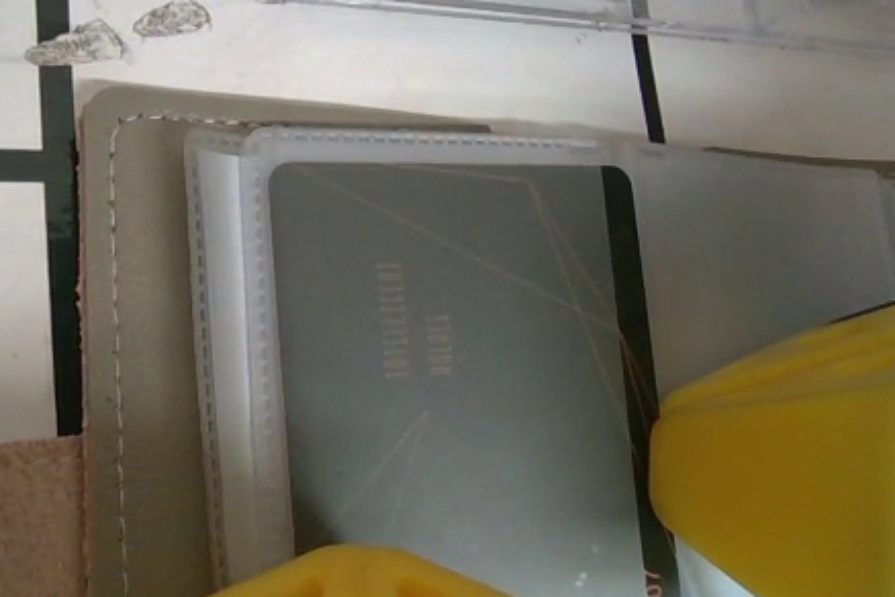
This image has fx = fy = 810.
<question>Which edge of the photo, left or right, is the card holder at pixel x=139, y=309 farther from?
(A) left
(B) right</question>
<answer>B</answer>
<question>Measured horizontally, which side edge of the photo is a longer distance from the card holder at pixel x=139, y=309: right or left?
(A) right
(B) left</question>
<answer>A</answer>
